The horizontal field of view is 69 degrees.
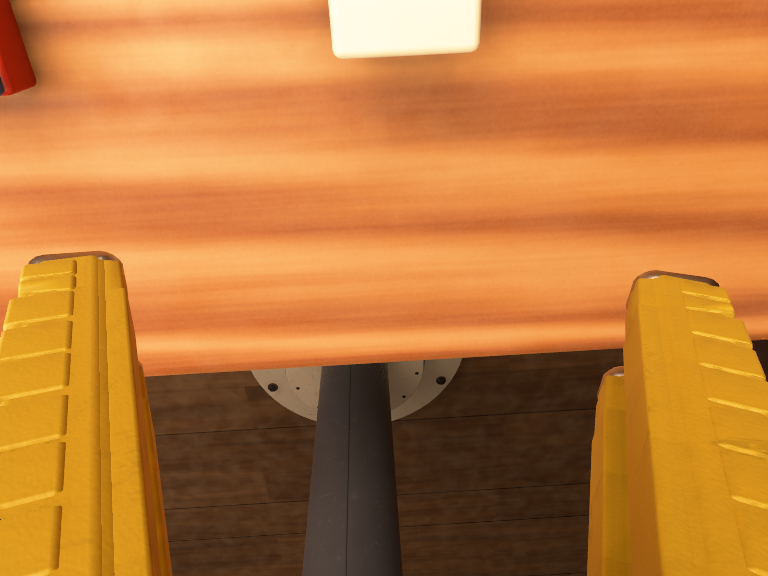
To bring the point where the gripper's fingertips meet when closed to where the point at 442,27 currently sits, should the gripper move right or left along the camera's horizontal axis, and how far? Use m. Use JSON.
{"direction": "right", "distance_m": 0.025}

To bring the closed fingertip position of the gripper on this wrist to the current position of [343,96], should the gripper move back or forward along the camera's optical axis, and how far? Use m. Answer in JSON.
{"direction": "forward", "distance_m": 0.140}

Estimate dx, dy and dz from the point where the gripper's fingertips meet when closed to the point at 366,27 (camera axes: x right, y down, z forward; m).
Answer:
(-0.006, -0.117, 0.079)

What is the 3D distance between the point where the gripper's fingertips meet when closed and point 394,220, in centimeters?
18.3

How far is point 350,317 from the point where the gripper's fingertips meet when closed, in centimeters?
20.9

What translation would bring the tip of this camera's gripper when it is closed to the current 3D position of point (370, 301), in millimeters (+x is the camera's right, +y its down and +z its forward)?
(-8, -3, 203)

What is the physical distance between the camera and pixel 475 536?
1.801 metres

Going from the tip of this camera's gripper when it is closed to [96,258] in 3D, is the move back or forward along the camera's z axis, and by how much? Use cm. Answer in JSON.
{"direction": "back", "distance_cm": 2.0}

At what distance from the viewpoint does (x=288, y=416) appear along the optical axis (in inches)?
59.65

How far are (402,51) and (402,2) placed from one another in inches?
0.71

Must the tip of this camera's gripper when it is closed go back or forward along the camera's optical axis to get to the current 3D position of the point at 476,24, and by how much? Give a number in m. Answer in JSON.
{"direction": "forward", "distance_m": 0.081}

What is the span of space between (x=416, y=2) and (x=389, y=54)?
2.2 cm

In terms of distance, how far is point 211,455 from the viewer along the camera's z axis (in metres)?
1.577

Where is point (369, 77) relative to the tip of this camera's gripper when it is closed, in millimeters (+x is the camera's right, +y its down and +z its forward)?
(-7, -118, 136)

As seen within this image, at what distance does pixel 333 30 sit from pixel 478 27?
59 millimetres

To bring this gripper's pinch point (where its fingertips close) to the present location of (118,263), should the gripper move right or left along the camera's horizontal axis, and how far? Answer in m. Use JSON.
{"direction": "left", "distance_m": 0.060}

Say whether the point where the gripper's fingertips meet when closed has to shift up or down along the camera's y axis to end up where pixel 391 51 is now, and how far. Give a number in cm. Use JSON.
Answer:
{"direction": "up", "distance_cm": 11.0}

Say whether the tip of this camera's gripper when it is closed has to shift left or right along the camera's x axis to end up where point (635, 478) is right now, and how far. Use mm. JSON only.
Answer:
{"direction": "right", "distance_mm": 42}

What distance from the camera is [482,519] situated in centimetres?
176.0

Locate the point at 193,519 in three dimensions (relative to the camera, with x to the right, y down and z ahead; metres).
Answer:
(-0.583, 0.709, 1.708)
